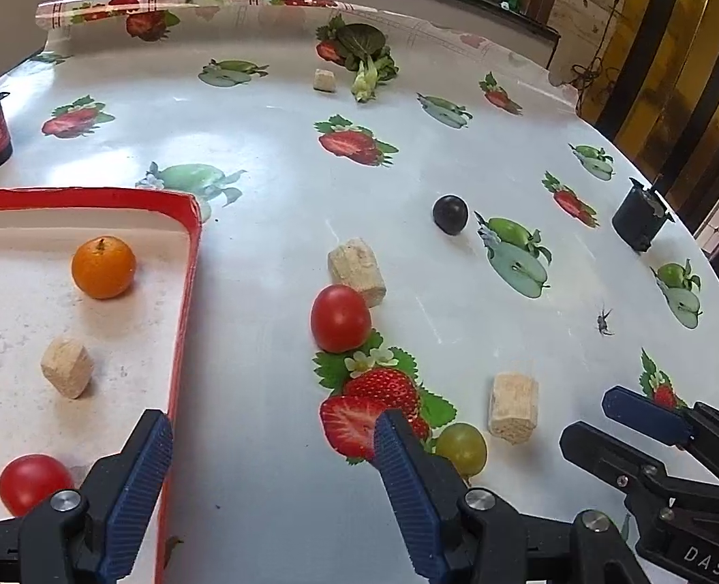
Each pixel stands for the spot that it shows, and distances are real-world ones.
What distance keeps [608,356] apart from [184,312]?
0.304m

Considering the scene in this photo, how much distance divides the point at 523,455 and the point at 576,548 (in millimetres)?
161

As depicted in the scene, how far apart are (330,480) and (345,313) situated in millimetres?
80

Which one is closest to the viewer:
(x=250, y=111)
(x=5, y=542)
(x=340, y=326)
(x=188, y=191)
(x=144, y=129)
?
(x=5, y=542)

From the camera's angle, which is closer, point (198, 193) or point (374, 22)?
point (198, 193)

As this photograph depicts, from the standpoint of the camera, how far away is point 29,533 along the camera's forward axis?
5.0 cm

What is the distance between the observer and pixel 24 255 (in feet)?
0.649

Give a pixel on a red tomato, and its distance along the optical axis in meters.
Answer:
[35, 484], 0.109 meters

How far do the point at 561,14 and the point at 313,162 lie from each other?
1.358 m

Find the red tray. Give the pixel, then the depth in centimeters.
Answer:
(185, 298), 18.2 centimeters

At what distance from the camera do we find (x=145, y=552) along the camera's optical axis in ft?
0.425

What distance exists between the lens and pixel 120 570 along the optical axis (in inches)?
2.31

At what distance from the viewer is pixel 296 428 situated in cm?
18.9

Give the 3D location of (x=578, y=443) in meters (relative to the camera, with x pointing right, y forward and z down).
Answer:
(0.102, 0.163, 0.065)

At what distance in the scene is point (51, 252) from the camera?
0.675 ft

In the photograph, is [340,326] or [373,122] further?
[373,122]

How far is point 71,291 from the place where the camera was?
0.194 m

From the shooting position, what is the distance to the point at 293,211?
0.287 metres

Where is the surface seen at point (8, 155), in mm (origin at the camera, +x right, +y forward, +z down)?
(-292, 253, -126)

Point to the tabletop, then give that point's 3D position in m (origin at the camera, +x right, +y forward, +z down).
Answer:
(280, 544), at (-0.029, 0.152, 0.106)
